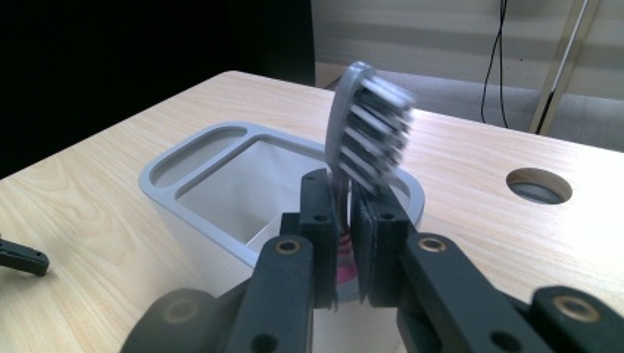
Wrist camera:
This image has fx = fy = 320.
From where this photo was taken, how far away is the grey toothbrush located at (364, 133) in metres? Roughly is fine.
About 0.09 m

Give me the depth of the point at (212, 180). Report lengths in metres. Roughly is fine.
About 0.19 m

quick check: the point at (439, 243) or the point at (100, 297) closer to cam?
The point at (439, 243)

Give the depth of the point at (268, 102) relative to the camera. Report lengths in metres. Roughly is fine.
About 0.50 m

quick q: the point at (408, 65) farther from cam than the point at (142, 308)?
Yep

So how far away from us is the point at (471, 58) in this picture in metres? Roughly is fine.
About 1.30 m

